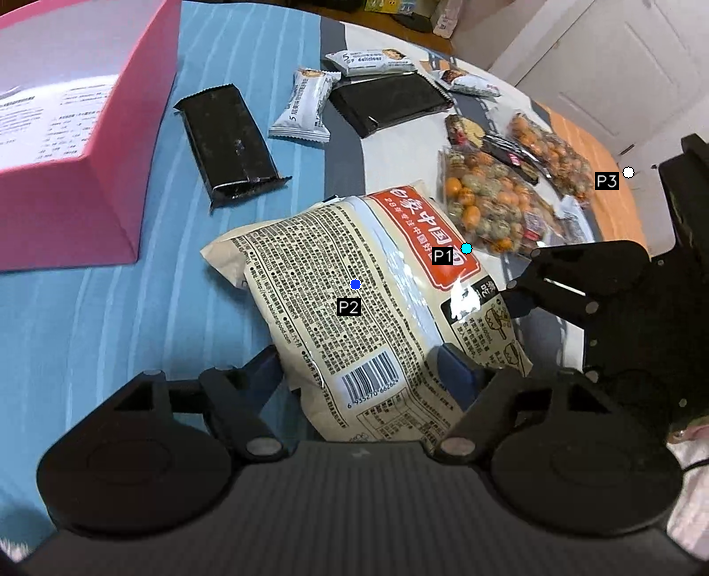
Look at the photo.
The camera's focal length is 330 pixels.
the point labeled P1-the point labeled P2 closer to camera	point labeled P2
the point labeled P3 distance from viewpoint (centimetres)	131.6
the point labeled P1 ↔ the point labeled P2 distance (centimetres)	7.4
